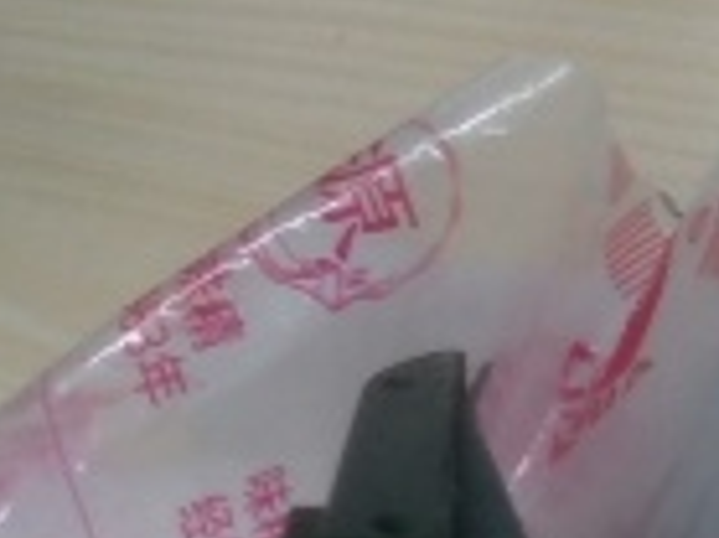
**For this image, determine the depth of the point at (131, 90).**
25.1 cm

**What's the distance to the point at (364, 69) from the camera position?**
23.5 cm

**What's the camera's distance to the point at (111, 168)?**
23.3 cm

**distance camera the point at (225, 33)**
25.7 cm

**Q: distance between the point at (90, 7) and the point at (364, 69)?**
8.0 cm

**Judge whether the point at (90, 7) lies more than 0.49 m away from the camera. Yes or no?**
no

